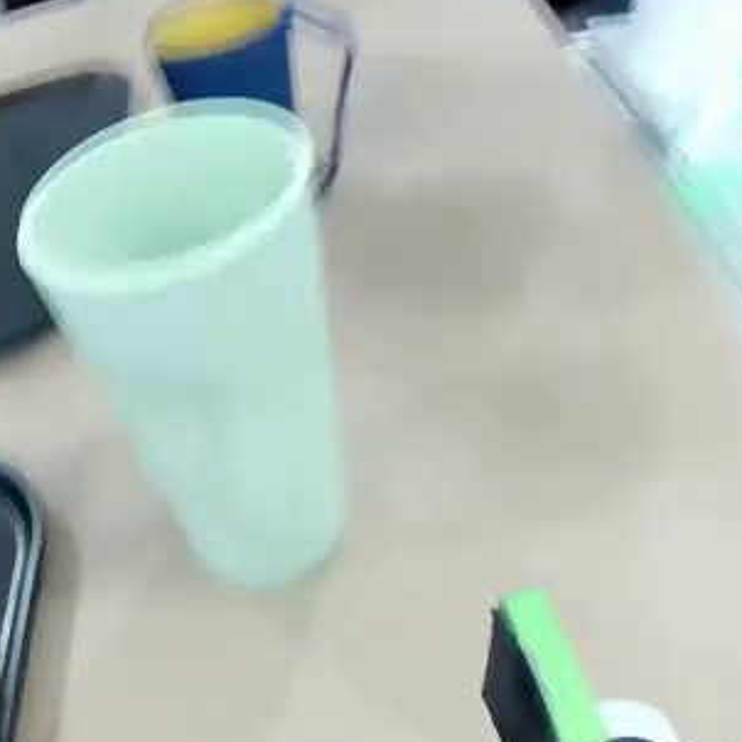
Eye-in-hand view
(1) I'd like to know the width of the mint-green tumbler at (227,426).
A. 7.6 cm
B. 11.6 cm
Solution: A
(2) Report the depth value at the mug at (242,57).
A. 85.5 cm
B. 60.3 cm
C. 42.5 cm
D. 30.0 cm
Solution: C
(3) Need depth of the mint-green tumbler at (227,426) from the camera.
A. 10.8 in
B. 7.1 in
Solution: A
